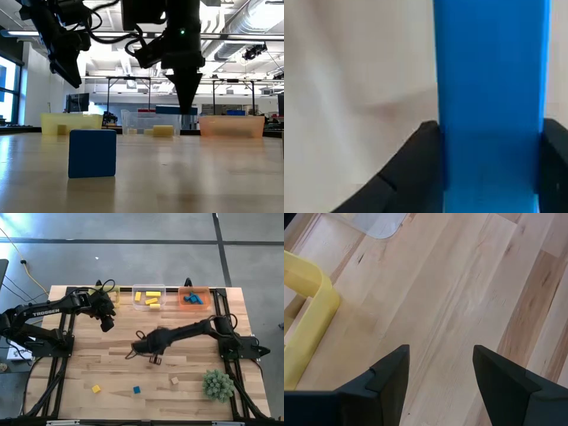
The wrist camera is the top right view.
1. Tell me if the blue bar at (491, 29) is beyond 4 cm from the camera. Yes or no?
Yes
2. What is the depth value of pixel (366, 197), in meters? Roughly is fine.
0.07 m
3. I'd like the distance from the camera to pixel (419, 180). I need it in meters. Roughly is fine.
0.07 m
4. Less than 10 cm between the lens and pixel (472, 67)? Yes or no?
Yes
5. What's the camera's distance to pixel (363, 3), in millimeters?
147 mm
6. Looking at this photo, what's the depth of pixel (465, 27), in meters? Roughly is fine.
0.08 m
